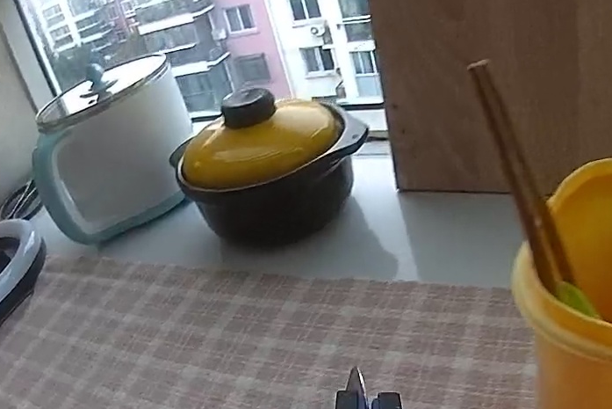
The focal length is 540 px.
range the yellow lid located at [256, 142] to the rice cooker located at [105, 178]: 19.4 centimeters
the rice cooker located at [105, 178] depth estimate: 51.8 centimeters
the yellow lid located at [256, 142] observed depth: 44.4 centimeters
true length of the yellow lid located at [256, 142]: 14.1 centimeters
